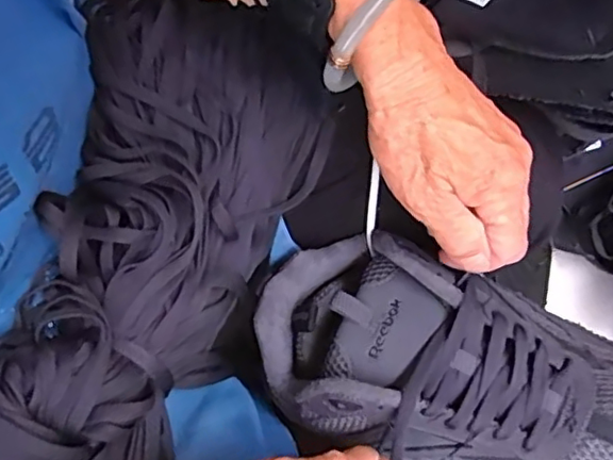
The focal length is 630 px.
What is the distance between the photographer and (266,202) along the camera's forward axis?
376 millimetres

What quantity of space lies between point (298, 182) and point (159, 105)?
0.09 m

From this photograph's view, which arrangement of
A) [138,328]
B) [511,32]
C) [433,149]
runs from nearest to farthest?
[433,149]
[138,328]
[511,32]

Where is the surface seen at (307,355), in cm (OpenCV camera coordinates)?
(0.0, 7.3, 36.7)

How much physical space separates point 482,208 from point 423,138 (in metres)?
0.05

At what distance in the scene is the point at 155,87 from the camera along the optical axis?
366 millimetres

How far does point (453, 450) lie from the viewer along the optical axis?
0.33 metres

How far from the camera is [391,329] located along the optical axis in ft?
1.08

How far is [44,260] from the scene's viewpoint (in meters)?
0.34

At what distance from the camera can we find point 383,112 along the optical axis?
0.29m

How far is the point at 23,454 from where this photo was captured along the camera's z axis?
0.27m

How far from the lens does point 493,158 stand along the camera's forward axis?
0.29 metres

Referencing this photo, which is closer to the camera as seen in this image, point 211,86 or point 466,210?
point 466,210

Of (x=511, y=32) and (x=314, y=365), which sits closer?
(x=314, y=365)

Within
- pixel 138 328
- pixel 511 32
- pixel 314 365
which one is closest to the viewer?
pixel 138 328

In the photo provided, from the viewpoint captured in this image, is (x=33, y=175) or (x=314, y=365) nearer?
(x=33, y=175)

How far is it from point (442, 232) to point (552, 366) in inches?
3.64

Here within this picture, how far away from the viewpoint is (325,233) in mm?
392

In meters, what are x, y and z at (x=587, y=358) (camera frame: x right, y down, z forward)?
(0.148, 0.068, 0.331)

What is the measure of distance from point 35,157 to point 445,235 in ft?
0.63

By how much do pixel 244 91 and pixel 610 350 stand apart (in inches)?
9.92

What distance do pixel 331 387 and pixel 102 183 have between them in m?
0.16

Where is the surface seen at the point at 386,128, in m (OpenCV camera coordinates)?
(0.037, -0.047, 0.292)
